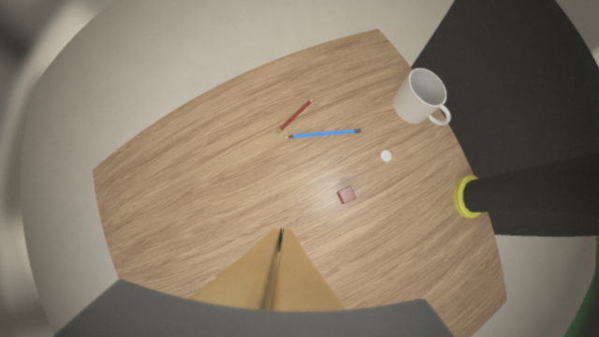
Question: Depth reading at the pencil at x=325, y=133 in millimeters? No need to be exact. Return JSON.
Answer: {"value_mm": 390}

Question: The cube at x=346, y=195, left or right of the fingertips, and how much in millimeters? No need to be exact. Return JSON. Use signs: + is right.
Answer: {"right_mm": 94}

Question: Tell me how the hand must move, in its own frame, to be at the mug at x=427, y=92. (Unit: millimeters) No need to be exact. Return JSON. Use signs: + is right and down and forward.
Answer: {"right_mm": 287, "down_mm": -185, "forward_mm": 244}

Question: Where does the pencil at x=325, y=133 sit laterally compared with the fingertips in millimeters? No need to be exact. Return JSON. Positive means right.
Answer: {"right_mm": 63}

